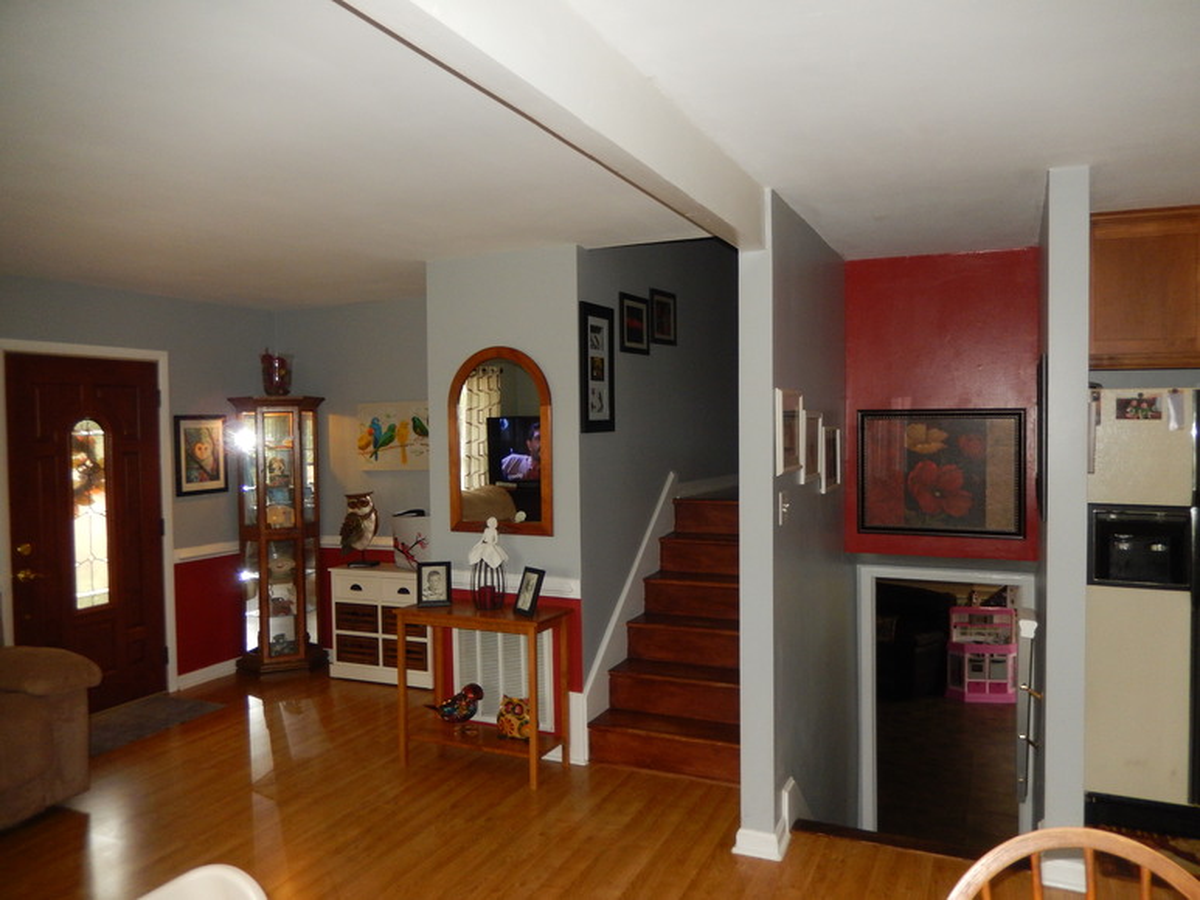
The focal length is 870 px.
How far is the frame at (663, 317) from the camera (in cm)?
508.6
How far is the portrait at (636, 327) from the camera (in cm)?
473.0
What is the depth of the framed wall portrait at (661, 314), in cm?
508.6
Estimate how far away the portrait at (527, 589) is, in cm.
403.9
